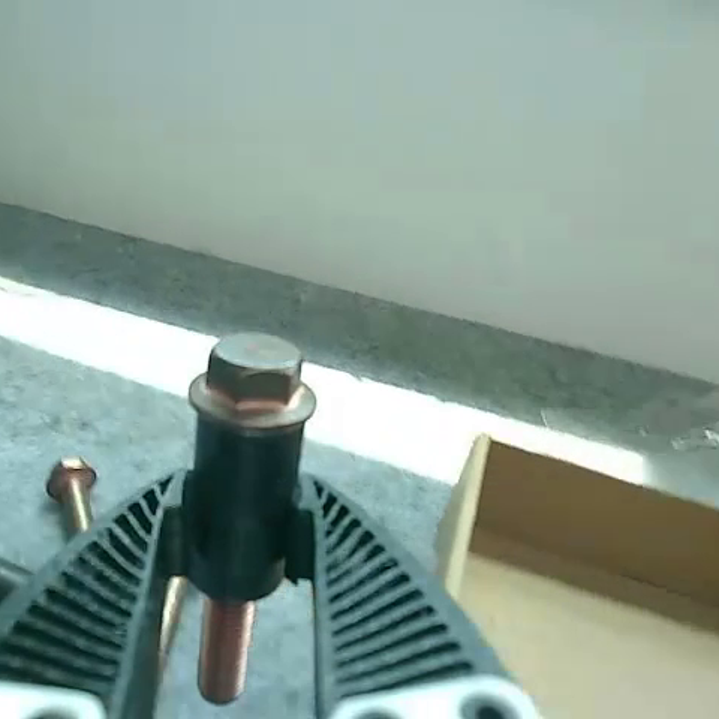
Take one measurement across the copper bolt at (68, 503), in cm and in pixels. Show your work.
Physical span ≈ 2.9 cm
Edge pixels: (66, 529), (74, 457)
Span in pixels = √((74 − 66)² + (529 − 457)²) = 72 px
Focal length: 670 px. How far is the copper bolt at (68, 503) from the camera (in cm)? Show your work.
Depth = focal length × physical span ÷ span in pixels = 670 × 2.9 ÷ 72 = 27.0 cm
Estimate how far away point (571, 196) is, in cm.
41.1
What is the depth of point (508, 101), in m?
0.397
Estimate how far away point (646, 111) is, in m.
0.377
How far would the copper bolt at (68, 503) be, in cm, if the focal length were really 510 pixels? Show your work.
Depth = focal length × physical span ÷ span in pixels = 510 × 2.9 ÷ 72 = 20.5 cm
